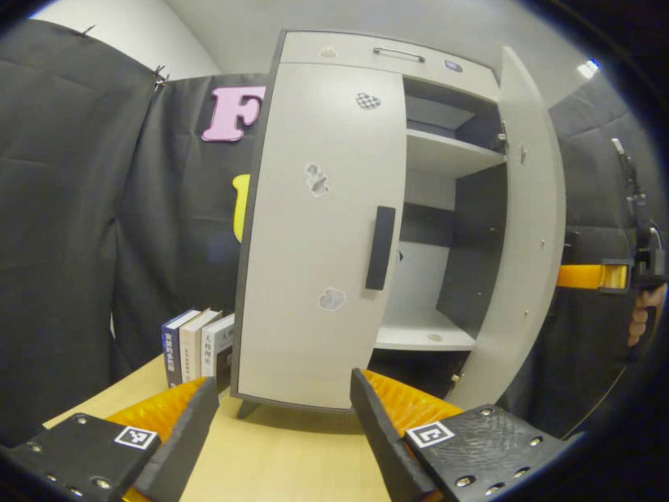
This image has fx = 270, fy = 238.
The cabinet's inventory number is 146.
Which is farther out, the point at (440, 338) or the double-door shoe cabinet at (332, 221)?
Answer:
point at (440, 338)
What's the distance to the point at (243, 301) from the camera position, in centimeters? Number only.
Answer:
48.7
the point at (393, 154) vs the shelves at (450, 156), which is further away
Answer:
shelves at (450, 156)
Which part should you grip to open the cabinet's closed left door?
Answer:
The dark vertical handle.
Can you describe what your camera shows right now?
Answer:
A pale cabinet with dark edges stands on a light wooden surface, with its right door open to show empty-looking shelves and its left door shut. A few books stand to its left, and dark fabric hangs behind with a pink letter F and a yellow shape on it. Gripper fingers with orange pads reach in from the bottom, and part of another gripper and a hand are visible at the right.
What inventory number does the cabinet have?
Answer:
146
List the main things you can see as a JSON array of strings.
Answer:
["cabinet", "books", "pink letter F", "yellow shape", "dark fabric", "light wooden surface", "gripper fingers", "hand"]
